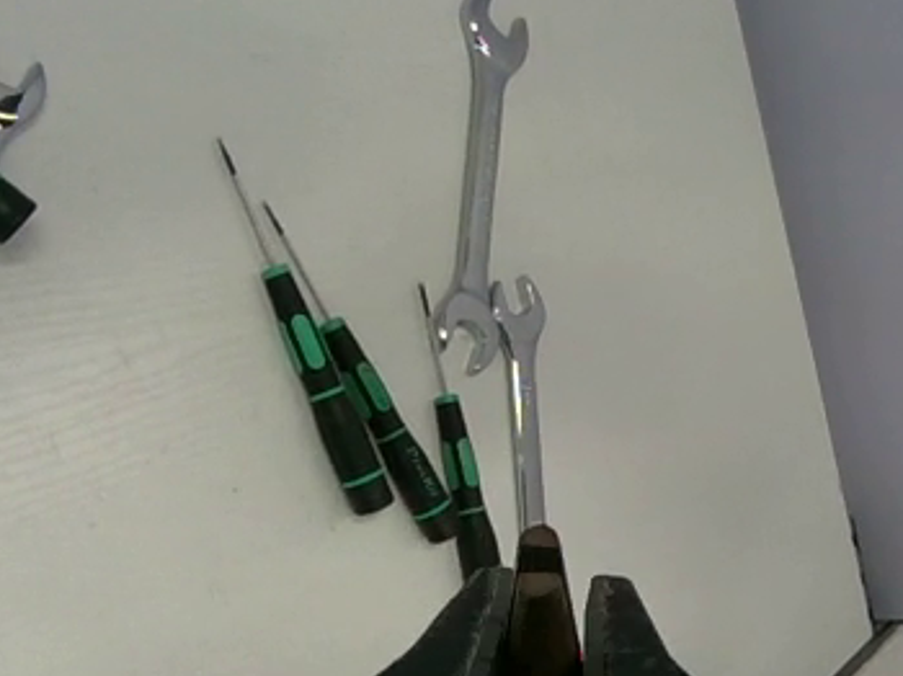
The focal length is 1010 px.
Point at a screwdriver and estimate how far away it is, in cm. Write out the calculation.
Position in the image: (339, 419)
Edges: (224, 143), (374, 508)
Apparent size = √((374 − 224)² + (508 − 143)²) = 395 px
Physical size ≈ 14.2 cm
Depth = focal length × physical size / apparent size = 1010 × 14.2 / 395 = 36.3 cm
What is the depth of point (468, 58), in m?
0.453
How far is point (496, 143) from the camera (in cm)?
46.0
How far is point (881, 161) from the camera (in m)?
0.661
